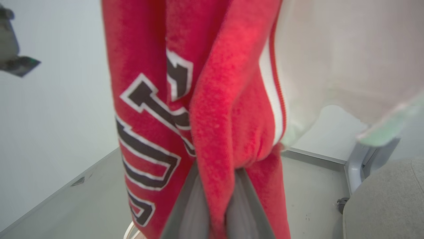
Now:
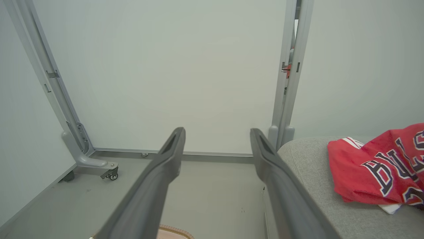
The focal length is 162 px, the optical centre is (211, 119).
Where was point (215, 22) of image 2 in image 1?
out of view
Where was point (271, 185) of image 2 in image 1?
on the gripper
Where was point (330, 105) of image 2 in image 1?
out of view
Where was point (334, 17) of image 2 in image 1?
out of view
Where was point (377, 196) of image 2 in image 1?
out of view
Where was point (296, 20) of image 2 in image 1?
out of view
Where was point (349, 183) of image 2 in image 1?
out of view
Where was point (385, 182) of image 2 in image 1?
out of view
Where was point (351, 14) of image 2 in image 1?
out of view
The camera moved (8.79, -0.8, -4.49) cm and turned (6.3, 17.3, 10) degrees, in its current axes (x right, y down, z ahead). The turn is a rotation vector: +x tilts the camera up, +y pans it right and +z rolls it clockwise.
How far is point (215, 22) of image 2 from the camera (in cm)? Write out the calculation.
Match in image 1: out of view, so can't triangulate
Depth ≈ 55.7 cm
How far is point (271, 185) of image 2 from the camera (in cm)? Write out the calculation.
Match in image 1: it moves with the camera, so can't triangulate
Depth ≈ 7.5 cm
